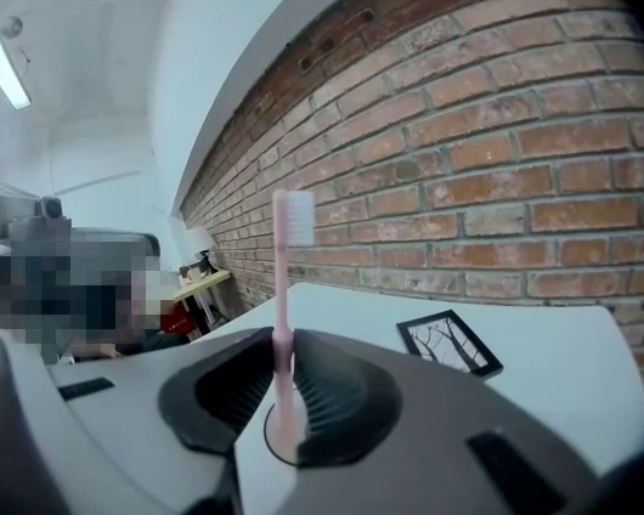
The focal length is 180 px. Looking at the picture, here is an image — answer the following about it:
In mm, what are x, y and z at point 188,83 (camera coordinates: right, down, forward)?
(-519, -716, 435)

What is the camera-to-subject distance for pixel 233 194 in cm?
76.5

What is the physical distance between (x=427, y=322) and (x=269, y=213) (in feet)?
1.89

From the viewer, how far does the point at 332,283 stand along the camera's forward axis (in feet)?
1.84

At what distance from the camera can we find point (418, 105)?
0.25 metres

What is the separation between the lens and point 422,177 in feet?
1.01

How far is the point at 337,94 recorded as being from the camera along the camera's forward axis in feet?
1.07

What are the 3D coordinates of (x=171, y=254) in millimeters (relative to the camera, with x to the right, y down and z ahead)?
(-1744, -6, 1727)

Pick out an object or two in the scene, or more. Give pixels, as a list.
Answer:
- toothbrush (283, 296)

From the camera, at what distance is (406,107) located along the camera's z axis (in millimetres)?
267

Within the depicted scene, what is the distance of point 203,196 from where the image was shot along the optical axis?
104.3 centimetres

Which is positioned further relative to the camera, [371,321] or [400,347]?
[371,321]

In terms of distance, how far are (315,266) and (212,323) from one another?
1.76 m

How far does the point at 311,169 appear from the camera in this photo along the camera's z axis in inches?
17.85

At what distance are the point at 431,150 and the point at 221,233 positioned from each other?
3.639 ft

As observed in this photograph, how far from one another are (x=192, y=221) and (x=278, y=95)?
1.52m

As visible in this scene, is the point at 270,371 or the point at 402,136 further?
the point at 402,136

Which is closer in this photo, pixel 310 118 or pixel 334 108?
pixel 334 108
